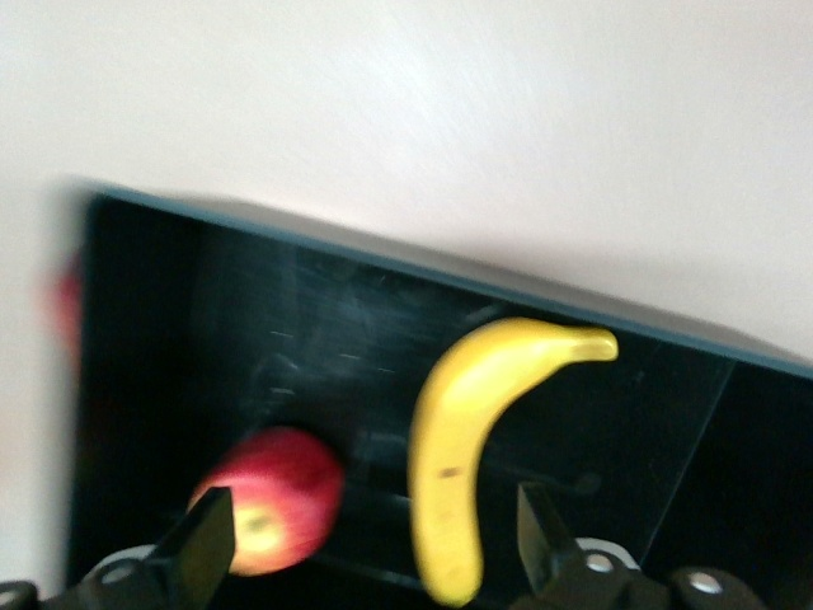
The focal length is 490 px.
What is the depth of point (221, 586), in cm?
29.9
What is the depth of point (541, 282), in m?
0.269
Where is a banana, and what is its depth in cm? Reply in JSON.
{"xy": [503, 359], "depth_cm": 23.5}
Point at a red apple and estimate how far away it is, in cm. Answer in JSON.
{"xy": [283, 475], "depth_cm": 25.2}
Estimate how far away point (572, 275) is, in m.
0.266
